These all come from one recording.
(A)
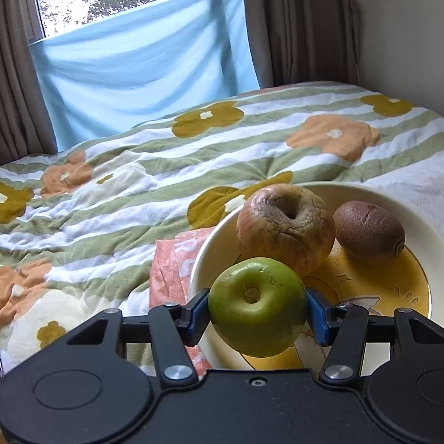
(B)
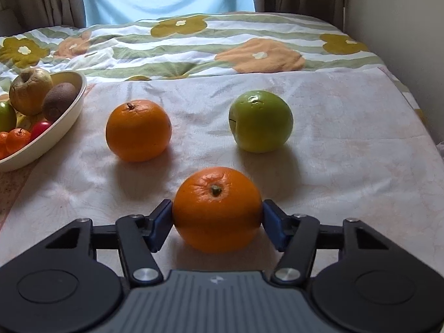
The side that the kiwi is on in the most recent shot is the left.
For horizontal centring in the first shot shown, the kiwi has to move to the left.
